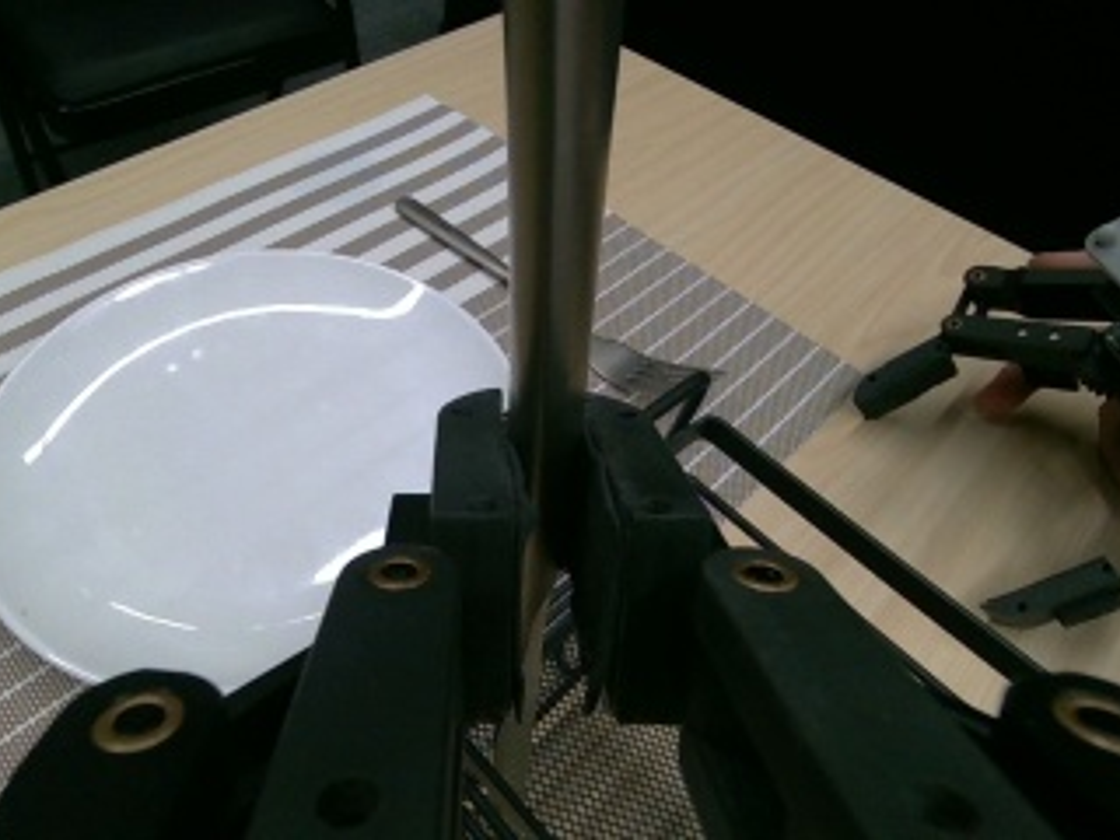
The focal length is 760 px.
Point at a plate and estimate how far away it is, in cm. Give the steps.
Position in the image: (204, 435)
Opposite edges: (46, 655), (349, 260)
Apparent span = sqrt((349 - 46)^2 + (655 - 260)^2) = 498 px
Actual span ≈ 19.1 cm
Depth = focal length * actual span / apparent span = 760 * 19.1 / 498 = 29.1 cm
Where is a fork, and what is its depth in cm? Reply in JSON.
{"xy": [638, 376], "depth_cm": 32.5}
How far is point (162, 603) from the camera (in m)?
0.25
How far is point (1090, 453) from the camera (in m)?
0.32
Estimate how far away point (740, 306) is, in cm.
36.1
